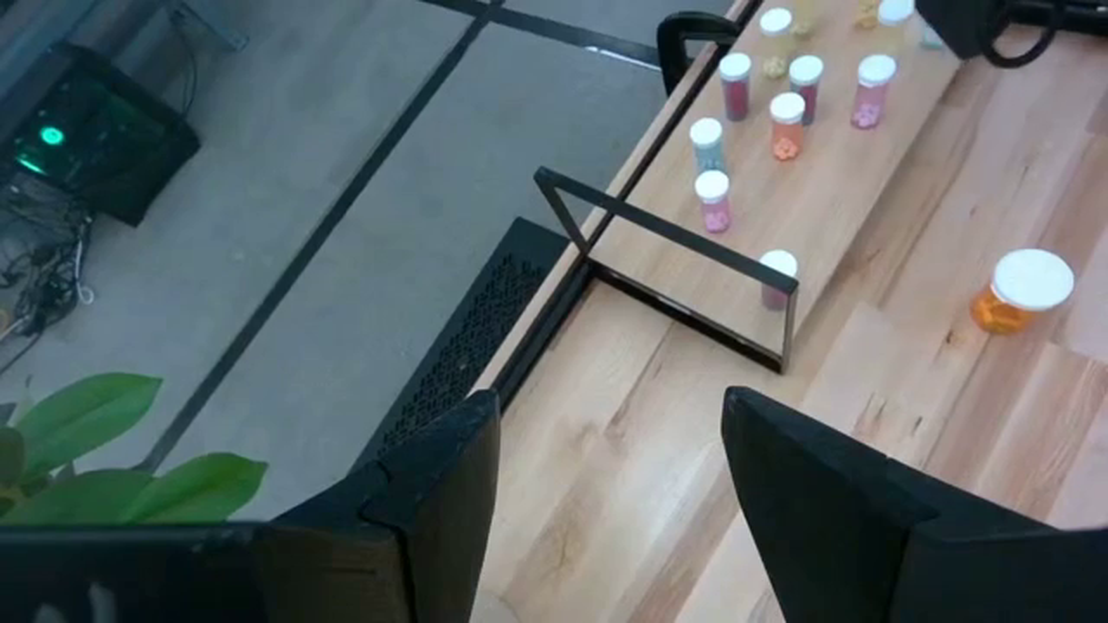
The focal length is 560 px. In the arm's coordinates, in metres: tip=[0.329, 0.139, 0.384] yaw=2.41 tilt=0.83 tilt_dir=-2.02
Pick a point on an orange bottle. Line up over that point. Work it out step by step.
Orange bottle: pixel (1029, 288)
Spot straight below the gripper: (716, 541)
Error right in the picture ≈ 0.235 m
Error up in the picture ≈ 0.156 m
Picture right, in the arm's axes = (cos(yaw), sin(yaw)) = (cos(2.41), sin(2.41)) = (-0.744, 0.668)
Picture up, in the arm's axes = (-sin(yaw), cos(yaw)) = (-0.668, -0.744)
Move = error right × picture right + error up × picture up = 0.235 × (-0.744, 0.668) + 0.156 × (-0.668, -0.744) = (-0.279, 0.041) m
Target = tip + move = (0.329, 0.139) + (-0.279, 0.041) = (0.050, 0.180) m
Length of the move = √((-0.279)² + 0.041²) = 0.282 m
Lined up before the move (within 0.02 m)? 0.282 ≥ 0.02, so no
